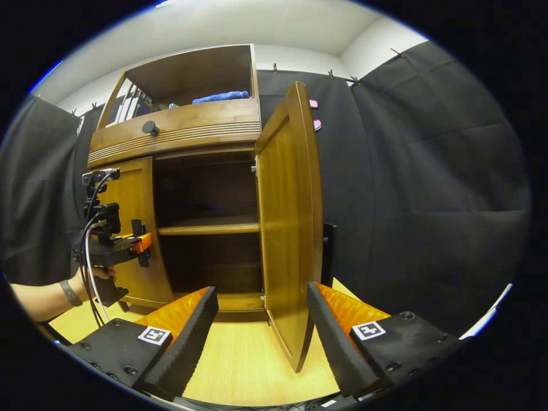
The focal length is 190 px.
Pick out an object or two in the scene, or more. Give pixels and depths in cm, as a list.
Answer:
- black knob (150, 127): 34.6 cm
- blue cloth (222, 97): 42.7 cm
- wooden shoe cabinet (177, 135): 38.5 cm

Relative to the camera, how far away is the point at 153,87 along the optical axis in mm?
524

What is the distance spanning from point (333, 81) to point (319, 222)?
1.254 m

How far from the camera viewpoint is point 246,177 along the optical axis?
711 millimetres

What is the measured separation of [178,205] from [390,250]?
107.9cm

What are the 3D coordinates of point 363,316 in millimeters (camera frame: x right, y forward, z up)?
(56, 81, -74)

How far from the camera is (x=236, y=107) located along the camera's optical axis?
1.322 feet

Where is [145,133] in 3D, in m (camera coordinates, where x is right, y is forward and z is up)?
(-0.318, 0.347, 0.213)

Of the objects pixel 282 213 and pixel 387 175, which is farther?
pixel 387 175

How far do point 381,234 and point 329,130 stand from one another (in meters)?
0.683

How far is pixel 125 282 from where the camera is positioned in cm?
36.6

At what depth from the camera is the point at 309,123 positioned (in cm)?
14.4

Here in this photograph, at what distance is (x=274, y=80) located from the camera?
0.861 metres

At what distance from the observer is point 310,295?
0.132 m

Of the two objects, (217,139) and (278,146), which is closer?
(278,146)

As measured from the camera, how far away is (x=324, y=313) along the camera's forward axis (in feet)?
0.305

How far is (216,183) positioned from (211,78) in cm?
54.7
